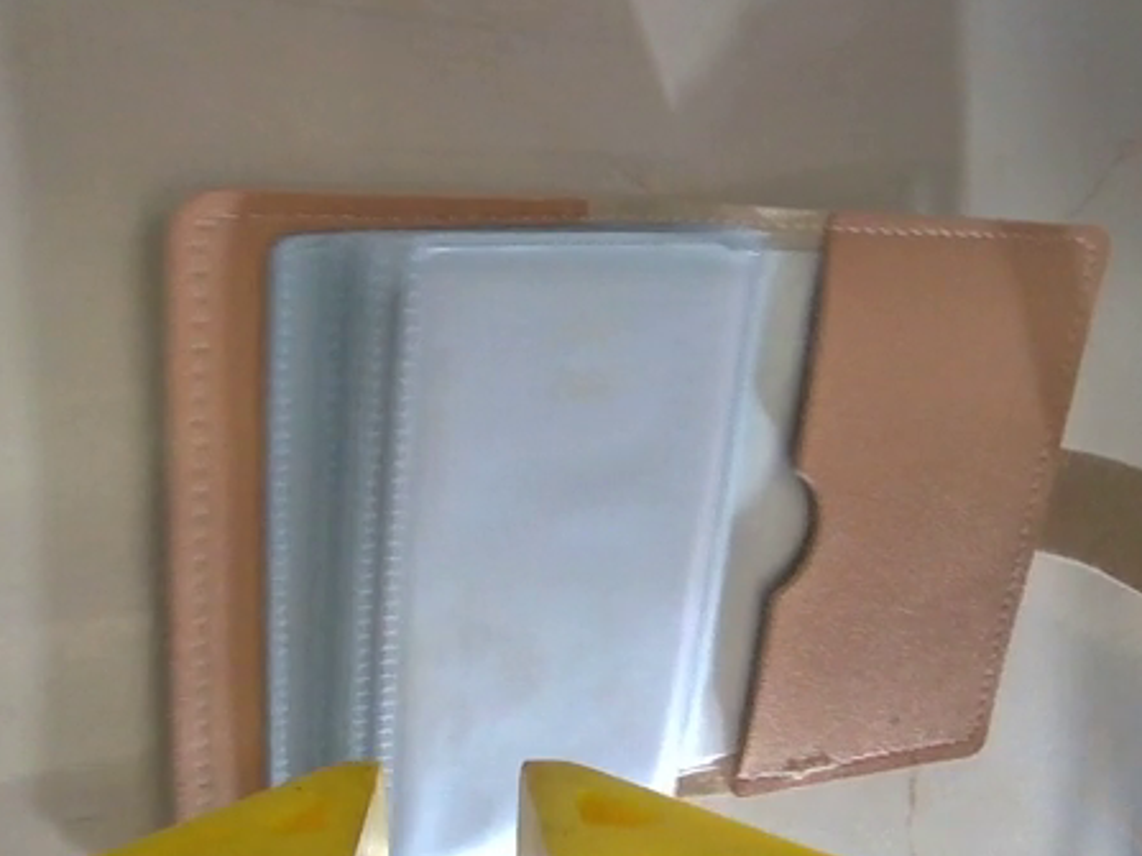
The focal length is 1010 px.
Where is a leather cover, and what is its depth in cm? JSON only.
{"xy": [949, 323], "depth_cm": 16.5}
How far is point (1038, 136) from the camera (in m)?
0.184
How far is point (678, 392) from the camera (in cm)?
14.1
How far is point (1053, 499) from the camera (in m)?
0.188
